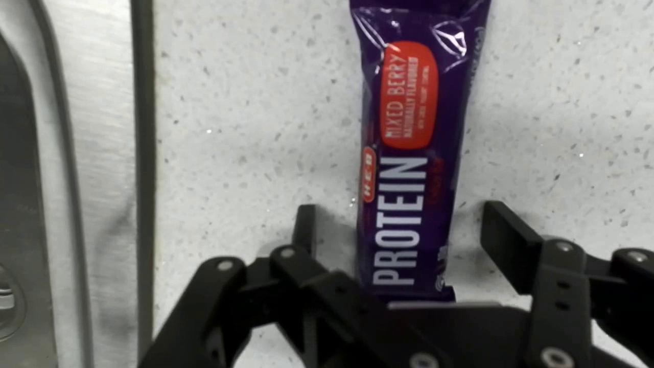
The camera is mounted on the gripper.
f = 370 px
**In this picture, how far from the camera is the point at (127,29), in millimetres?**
approximately 132 millimetres

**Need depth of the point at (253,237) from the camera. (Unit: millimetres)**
approximately 168 millimetres

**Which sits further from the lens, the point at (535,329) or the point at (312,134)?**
the point at (312,134)

